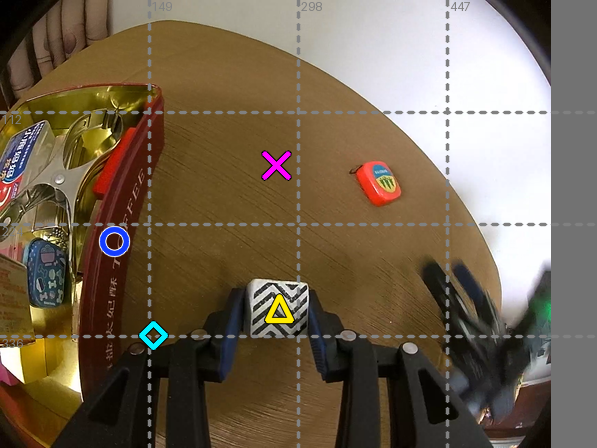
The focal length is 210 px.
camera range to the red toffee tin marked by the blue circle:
84 mm.
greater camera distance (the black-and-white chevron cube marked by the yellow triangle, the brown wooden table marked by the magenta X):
The brown wooden table.
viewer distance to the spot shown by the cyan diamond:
104 mm.
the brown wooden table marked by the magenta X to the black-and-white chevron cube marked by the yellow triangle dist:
118 mm.
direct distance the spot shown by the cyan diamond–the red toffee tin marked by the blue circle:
62 mm.
